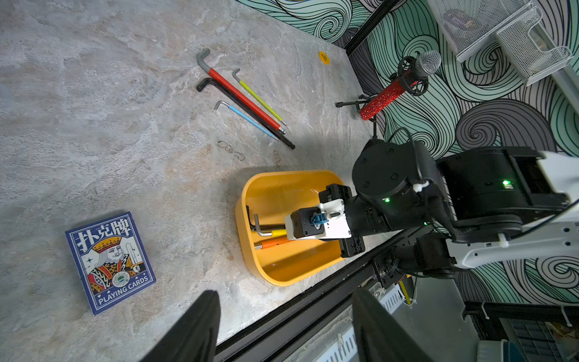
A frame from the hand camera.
Question: From the camera, how far is the spot at pixel (288, 122), in cm?
Answer: It's about 50.3 cm away.

Question: From the camera, how far is the spot at pixel (50, 271), in cm?
Answer: It's about 21.6 cm away.

Question: From the camera, how far is the spot at pixel (187, 149), in cm?
Answer: It's about 34.4 cm away.

Question: From the camera, how far is the spot at pixel (425, 17), in cm?
Answer: It's about 67.0 cm away.

Question: From the camera, how far is the spot at pixel (274, 288), in cm?
Answer: It's about 34.6 cm away.

